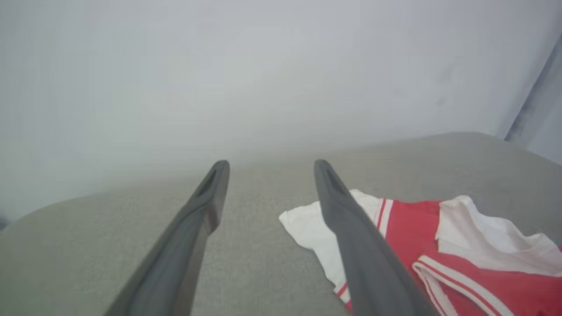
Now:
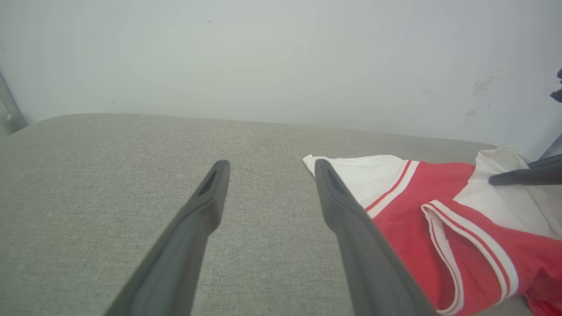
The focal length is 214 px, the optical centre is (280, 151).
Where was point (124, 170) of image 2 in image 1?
[103, 282]
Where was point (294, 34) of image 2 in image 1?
[257, 72]
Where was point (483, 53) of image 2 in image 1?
[446, 48]
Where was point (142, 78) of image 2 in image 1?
[111, 145]
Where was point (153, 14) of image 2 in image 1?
[108, 82]
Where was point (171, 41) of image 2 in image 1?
[133, 104]
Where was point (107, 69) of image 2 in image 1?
[73, 144]
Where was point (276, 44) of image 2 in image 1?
[241, 85]
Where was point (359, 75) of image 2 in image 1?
[330, 96]
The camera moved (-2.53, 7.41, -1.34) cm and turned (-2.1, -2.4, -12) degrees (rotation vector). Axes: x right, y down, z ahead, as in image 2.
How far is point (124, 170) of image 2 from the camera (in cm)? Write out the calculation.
Same point in image 1: (103, 282)
Lens distortion: too large to triangulate
Depth ≈ 25.8 cm
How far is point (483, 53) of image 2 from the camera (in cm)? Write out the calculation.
Same point in image 1: (446, 48)
Lens distortion: too large to triangulate
Depth ≈ 59.3 cm
